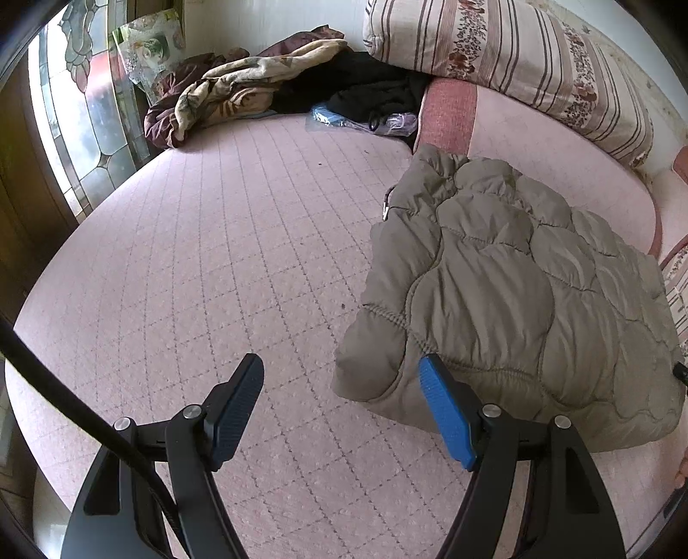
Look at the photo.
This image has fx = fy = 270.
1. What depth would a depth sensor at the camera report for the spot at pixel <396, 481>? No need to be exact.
16 cm
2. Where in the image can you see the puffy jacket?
<508, 293>
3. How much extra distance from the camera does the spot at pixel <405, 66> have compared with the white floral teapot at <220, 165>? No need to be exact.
I can't spot any white floral teapot.
